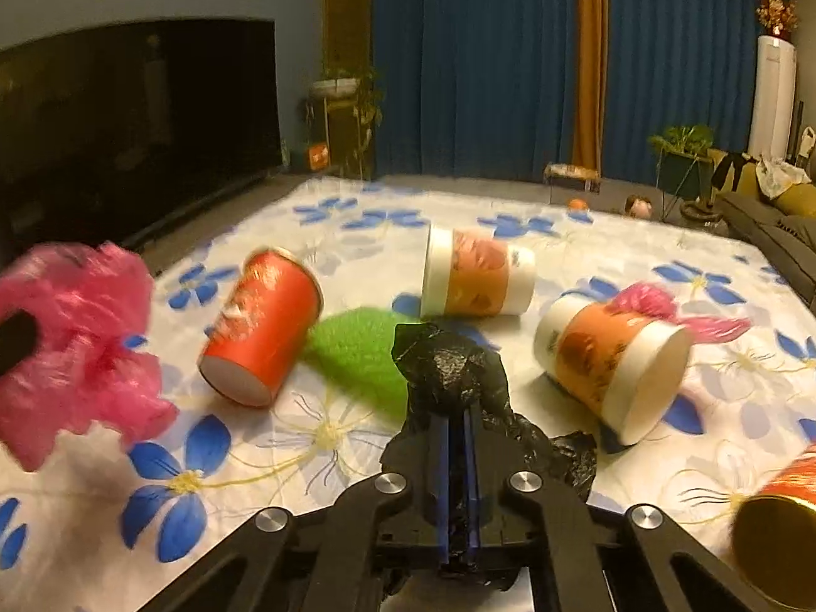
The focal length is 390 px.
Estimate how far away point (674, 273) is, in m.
0.387
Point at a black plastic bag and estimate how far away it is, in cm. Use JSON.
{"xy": [457, 368], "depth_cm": 11.1}
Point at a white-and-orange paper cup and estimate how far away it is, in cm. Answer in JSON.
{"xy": [479, 280], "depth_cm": 27.7}
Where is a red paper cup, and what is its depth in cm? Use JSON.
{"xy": [262, 330], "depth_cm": 20.9}
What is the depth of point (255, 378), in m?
0.198
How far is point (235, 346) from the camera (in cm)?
19.6
